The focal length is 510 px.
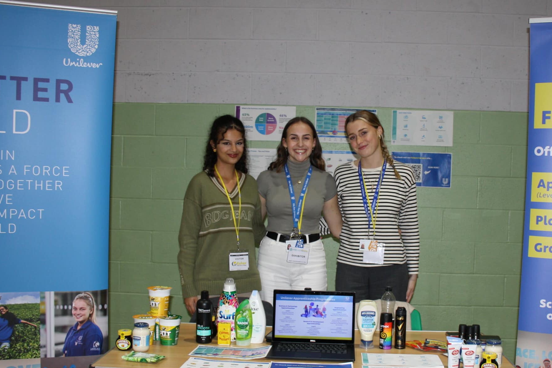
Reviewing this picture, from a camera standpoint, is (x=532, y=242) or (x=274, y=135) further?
(x=274, y=135)

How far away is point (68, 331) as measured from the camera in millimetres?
2400

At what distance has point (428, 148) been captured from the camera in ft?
12.0

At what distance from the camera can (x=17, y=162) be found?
239 cm

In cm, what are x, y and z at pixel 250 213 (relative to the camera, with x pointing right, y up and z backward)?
(-14, -16, -281)

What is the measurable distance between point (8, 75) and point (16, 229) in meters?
0.69

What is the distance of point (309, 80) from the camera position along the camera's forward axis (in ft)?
12.4

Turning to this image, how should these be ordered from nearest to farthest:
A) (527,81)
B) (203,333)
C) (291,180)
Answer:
(203,333) < (291,180) < (527,81)

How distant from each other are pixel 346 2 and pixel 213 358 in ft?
9.16

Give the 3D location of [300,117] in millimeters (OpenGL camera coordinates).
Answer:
(149, 402, -3102)

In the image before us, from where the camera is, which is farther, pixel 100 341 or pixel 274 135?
pixel 274 135

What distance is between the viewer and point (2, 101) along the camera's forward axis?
2396mm

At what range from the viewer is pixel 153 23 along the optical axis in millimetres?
3920

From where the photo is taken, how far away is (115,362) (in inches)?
76.4

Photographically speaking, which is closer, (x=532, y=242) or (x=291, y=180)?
(x=532, y=242)

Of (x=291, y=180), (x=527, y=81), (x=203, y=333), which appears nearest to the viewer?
(x=203, y=333)

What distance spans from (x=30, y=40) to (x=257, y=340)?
1.69 m

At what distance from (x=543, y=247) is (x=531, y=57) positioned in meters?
0.89

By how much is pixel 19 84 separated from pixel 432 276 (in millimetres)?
2882

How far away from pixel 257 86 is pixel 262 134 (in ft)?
1.17

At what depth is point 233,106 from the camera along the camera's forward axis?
12.6 ft

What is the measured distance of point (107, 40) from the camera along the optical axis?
2.49 metres

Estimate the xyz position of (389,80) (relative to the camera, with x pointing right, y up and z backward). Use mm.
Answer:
(836, 754, -3728)
